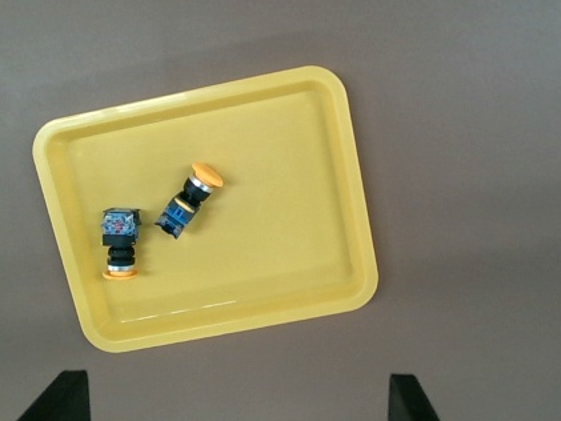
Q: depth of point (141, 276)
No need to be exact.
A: 590 mm
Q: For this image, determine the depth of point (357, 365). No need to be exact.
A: 605 mm
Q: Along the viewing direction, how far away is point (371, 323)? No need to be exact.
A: 595 mm
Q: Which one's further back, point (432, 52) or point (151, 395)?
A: point (151, 395)
